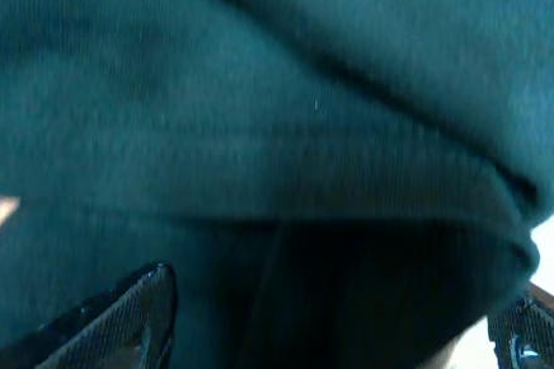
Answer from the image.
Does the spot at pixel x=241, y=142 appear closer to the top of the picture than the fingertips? yes
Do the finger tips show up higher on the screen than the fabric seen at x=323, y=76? no
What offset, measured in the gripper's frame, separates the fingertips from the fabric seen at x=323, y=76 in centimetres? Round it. 0 left / 4 up / 2 forward
